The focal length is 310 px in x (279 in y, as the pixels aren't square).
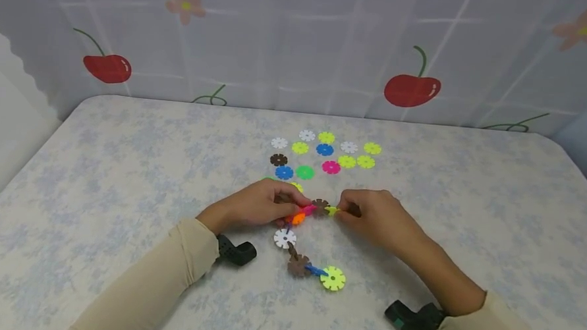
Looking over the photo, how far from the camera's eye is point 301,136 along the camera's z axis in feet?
2.091

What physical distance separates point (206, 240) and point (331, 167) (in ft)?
0.916

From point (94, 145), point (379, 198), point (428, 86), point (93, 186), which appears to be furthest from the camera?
point (428, 86)

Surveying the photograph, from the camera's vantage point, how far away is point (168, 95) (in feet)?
2.185

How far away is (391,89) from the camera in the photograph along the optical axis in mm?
631

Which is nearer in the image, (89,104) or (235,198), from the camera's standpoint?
(235,198)

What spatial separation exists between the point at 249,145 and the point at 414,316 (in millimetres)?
384

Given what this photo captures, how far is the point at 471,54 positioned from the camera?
22.22 inches

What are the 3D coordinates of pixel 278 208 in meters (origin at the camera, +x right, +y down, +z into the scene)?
(-0.022, 0.069, 0.461)

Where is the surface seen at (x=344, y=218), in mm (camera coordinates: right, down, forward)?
(73, 87, 488)

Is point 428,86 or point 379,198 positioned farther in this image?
point 428,86

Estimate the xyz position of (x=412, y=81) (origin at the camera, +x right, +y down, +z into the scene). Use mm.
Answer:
(220, -174, 616)

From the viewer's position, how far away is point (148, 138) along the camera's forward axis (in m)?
0.596

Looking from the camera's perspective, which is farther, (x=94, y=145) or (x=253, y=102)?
(x=253, y=102)

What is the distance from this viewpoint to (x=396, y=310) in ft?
1.366

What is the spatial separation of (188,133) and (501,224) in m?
0.559

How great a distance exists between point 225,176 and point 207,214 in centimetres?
13.5

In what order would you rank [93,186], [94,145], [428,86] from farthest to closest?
1. [428,86]
2. [94,145]
3. [93,186]

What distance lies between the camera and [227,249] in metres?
0.426

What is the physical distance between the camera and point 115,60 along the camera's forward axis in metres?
0.594

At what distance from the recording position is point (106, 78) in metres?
0.627

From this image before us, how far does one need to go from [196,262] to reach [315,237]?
7.36 inches

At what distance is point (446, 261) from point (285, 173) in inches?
10.88
